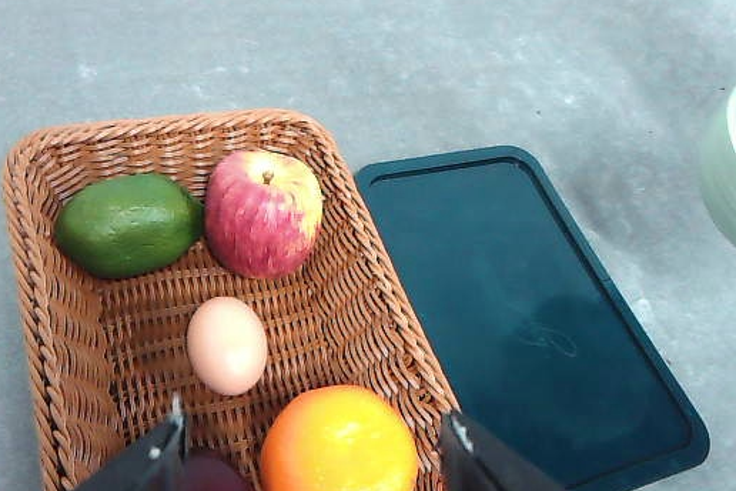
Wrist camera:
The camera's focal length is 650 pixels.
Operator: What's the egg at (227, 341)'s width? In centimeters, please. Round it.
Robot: 4 cm
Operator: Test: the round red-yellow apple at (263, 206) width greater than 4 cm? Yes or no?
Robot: yes
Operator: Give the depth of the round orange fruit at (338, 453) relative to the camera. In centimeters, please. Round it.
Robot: 30 cm
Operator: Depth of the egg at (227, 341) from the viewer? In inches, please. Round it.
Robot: 14 in
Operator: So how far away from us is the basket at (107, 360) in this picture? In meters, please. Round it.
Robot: 0.36 m
